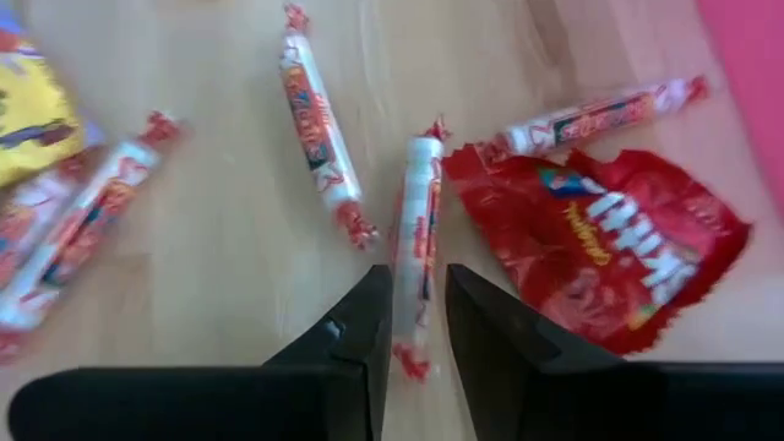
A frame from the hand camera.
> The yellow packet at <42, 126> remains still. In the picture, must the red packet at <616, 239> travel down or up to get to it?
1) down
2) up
2
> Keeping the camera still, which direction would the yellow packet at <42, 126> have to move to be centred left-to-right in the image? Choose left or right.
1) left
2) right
2
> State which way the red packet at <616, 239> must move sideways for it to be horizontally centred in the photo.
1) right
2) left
2
